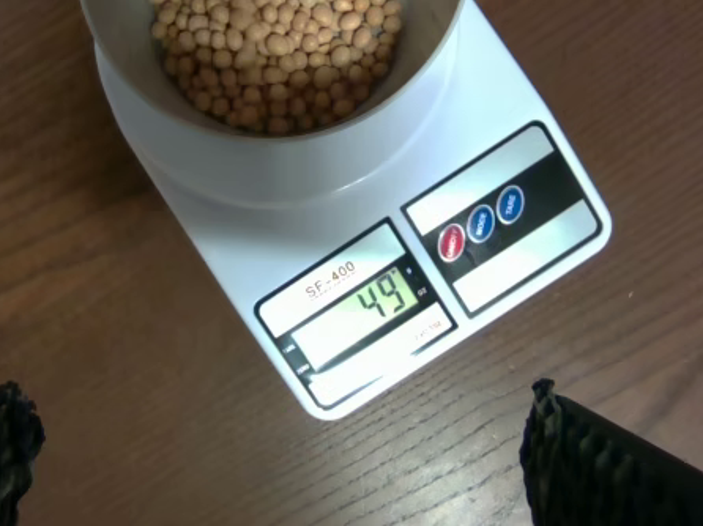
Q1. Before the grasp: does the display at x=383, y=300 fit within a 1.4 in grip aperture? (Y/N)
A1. Y

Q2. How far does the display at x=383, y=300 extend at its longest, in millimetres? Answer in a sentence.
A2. A ruler laid along the display at x=383, y=300 would read about 51 mm.

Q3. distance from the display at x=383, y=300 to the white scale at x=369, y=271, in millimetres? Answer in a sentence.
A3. Measured point to point, the display at x=383, y=300 and the white scale at x=369, y=271 are 13 mm apart.

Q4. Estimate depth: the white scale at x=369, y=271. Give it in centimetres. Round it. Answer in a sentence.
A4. The distance from the camera to the white scale at x=369, y=271 is 21 cm.

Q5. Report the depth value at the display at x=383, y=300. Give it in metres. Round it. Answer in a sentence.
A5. The estimated depth of the display at x=383, y=300 from the camera is 0.21 m.

